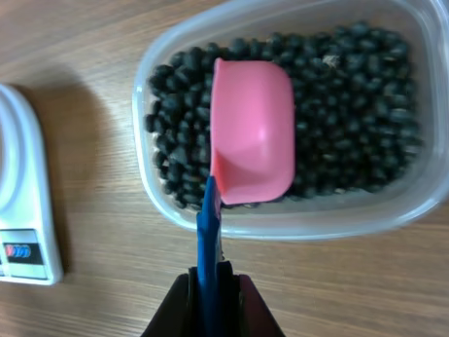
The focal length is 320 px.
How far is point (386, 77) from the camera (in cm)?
15.9
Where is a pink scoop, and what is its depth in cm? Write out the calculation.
Position in the image: (253, 118)
Edges: (211, 131), (293, 131)
Apparent span = 293 − 211 = 82 px
True span ≈ 3.8 cm
Depth = focal length × true span / apparent span = 320 × 3.8 / 82 = 14.8 cm
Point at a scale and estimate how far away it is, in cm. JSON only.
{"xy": [7, 237], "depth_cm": 33.4}
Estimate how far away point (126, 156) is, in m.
0.28
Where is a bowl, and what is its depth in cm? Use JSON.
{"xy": [352, 213], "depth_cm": 14.7}
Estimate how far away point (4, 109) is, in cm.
30.0
